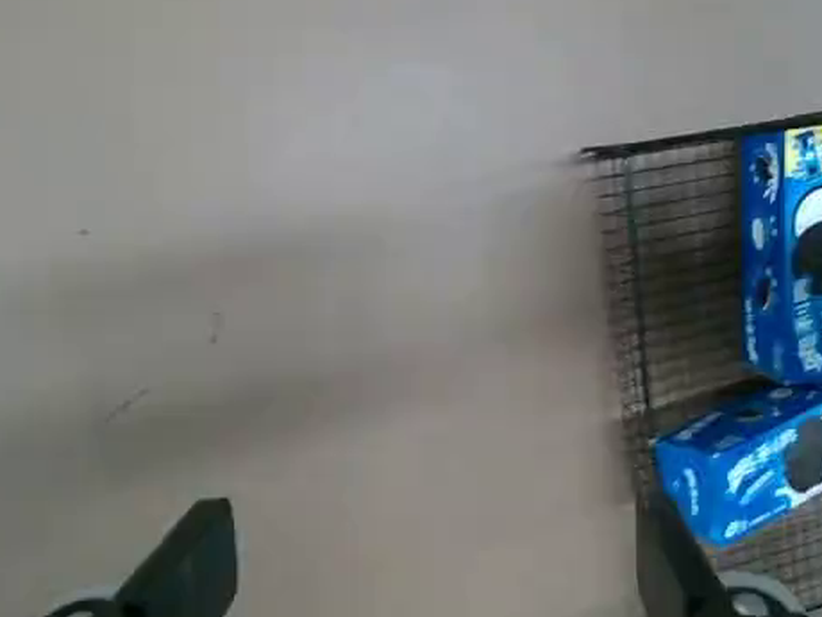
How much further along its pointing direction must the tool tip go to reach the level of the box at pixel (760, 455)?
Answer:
10.2 inches
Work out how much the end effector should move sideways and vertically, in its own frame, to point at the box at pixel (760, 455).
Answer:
7.1 inches to the right / 3.7 inches down
